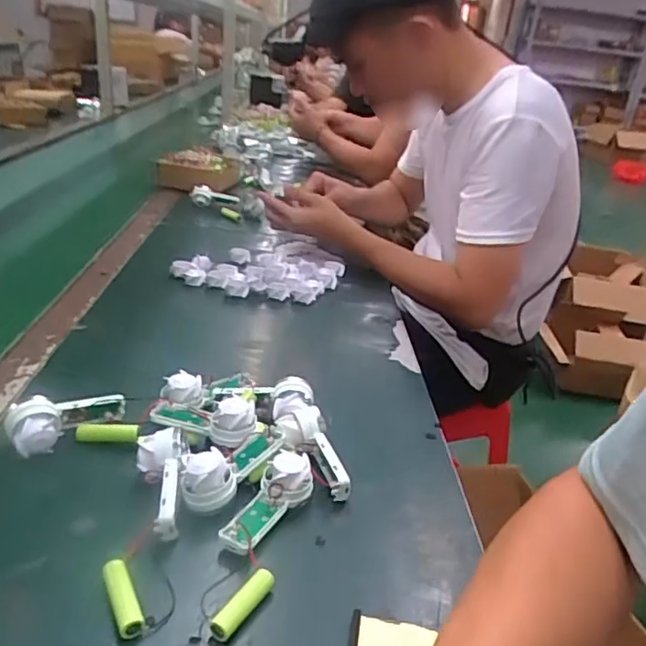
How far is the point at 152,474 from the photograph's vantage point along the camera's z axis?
452 millimetres

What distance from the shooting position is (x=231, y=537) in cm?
42.0

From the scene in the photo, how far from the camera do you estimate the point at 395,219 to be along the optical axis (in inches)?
48.18

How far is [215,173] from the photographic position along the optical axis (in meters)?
1.245

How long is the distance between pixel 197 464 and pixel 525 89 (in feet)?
2.263

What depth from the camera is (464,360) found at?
1032mm

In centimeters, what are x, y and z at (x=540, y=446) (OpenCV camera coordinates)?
(69.0, 39.1, 191.4)

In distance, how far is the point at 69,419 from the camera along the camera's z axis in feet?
1.646

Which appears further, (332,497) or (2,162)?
(2,162)

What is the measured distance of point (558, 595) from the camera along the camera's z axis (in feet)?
1.039

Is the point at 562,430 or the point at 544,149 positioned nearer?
the point at 544,149

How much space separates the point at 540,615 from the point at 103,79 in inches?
73.48

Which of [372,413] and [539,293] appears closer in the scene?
[372,413]

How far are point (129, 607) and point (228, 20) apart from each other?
200.2 centimetres

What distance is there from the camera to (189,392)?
54.3 cm

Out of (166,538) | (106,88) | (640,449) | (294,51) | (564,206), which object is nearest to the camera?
(640,449)

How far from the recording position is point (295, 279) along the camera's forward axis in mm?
844

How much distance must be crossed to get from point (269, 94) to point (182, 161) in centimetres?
145.9

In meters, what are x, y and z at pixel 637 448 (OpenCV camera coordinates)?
(0.171, 0.068, 0.328)

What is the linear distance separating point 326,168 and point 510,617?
1390 mm

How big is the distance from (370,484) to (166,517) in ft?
0.569

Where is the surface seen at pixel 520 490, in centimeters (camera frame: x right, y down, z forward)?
(34.2, 29.0, 104.6)

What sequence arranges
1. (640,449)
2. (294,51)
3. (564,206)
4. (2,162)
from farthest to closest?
(2,162), (564,206), (294,51), (640,449)
